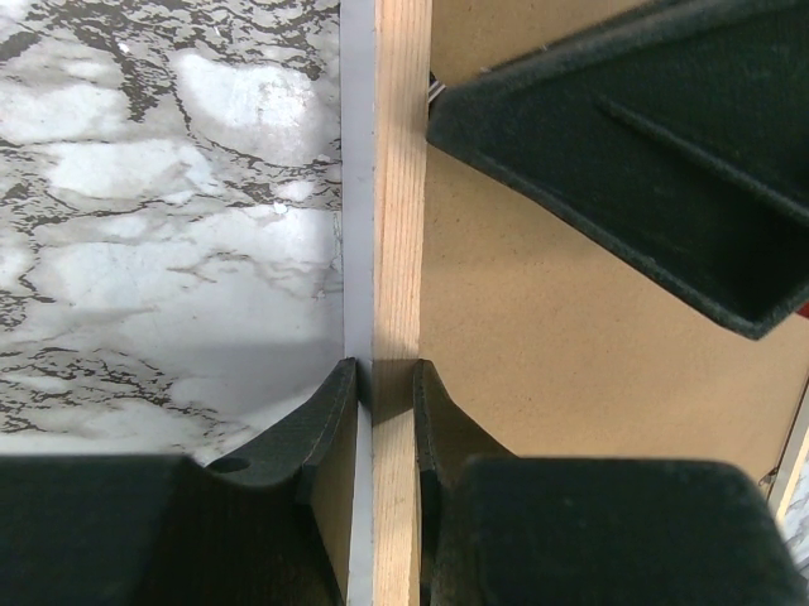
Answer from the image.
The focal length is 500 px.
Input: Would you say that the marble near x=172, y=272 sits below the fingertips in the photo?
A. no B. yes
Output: A
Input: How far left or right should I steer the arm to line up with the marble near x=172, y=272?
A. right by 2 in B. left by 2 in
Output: B
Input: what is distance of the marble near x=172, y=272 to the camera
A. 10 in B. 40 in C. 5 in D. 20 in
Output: C
